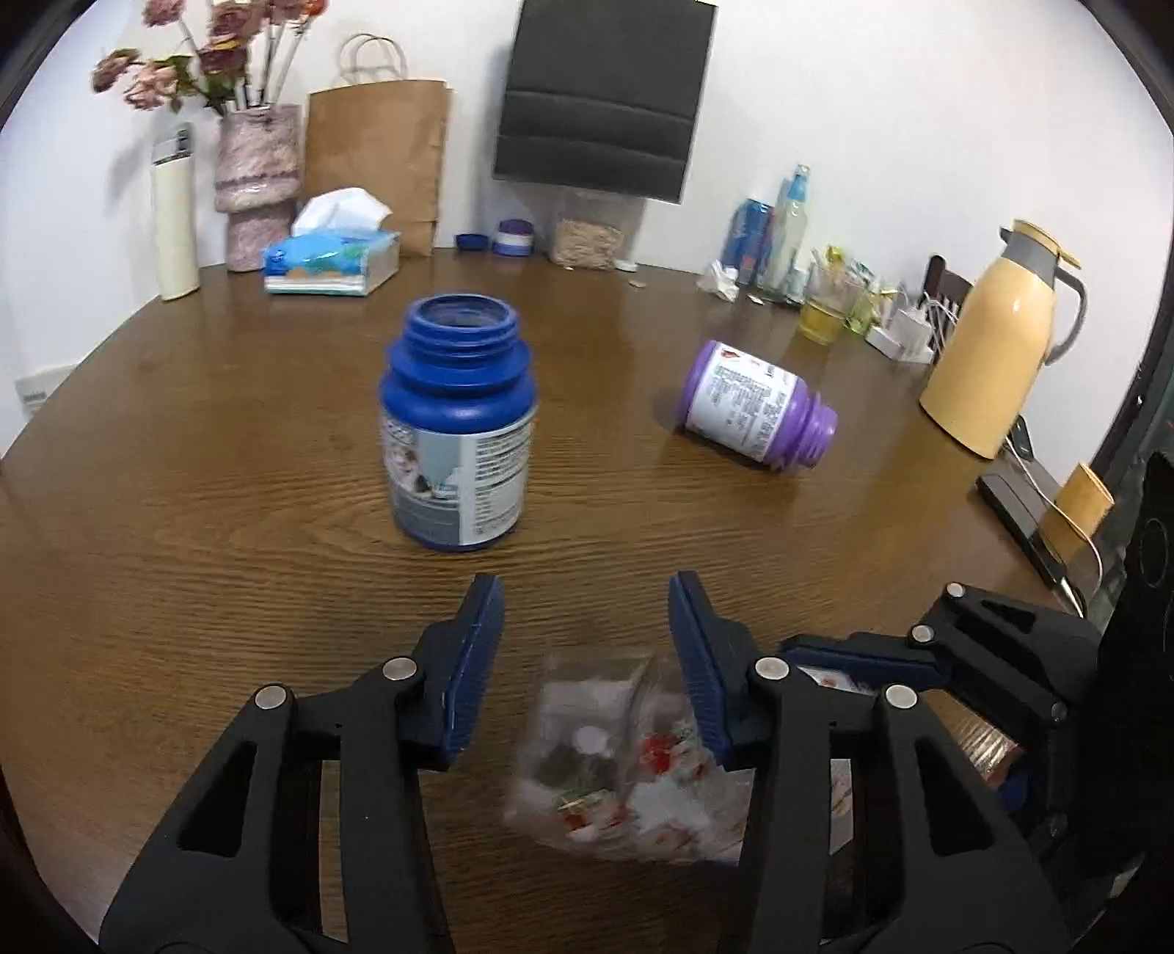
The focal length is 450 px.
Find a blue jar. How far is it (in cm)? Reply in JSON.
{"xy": [458, 398], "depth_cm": 15.2}
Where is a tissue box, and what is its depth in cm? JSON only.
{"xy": [315, 263], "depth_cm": 37.3}
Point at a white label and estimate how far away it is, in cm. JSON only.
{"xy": [743, 395], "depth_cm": 25.9}
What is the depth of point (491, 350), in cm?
14.9
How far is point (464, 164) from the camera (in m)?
0.545
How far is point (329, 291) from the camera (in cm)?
39.6
